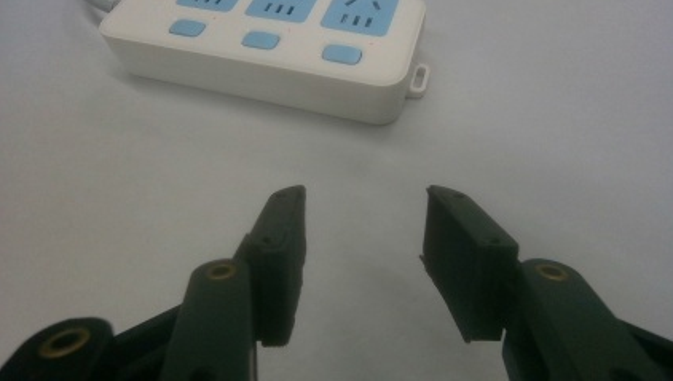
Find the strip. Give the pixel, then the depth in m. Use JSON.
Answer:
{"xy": [270, 54], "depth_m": 0.166}

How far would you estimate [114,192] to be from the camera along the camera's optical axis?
16.6cm

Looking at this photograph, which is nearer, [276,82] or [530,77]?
[276,82]

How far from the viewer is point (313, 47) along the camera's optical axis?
0.167 m

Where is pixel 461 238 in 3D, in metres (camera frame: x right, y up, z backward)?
(0.028, -0.011, -0.078)

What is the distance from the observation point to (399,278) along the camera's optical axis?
0.142 meters

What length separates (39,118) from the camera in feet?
0.628

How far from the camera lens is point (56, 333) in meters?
0.055

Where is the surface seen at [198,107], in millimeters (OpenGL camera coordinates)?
(-76, 46, -190)

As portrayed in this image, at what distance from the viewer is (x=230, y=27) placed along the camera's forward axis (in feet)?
0.578

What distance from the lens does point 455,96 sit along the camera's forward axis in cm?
18.7

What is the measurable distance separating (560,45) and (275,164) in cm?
18.1

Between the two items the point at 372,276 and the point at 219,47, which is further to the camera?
the point at 219,47

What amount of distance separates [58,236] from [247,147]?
0.094 m

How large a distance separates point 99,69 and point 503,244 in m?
0.241

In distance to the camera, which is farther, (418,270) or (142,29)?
(142,29)

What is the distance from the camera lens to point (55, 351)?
2.07 inches

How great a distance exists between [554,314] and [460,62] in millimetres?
175
